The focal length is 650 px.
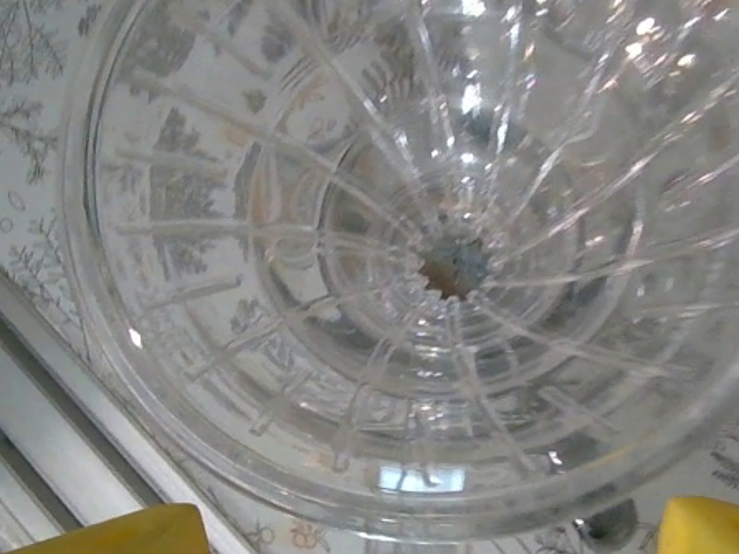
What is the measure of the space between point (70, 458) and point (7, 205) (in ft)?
0.382

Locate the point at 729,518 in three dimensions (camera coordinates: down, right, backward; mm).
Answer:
(31, 46, -78)

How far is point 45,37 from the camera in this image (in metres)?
0.317

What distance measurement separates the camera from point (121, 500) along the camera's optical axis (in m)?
0.259

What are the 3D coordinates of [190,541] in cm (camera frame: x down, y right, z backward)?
(3.7, -2.5, -9.1)

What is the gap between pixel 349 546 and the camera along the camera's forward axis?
0.240 m

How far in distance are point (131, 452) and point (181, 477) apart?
0.023 metres

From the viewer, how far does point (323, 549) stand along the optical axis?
0.790 ft

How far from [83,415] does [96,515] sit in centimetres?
3.9

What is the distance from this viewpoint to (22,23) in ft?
1.055

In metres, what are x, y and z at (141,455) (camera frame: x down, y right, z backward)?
(0.071, -0.090, -0.261)

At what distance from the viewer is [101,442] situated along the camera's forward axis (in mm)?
266

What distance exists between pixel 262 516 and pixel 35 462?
0.097m

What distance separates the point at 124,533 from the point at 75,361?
0.213m

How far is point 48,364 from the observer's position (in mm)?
277

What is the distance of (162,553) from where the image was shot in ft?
0.269

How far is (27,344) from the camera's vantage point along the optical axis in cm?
28.2
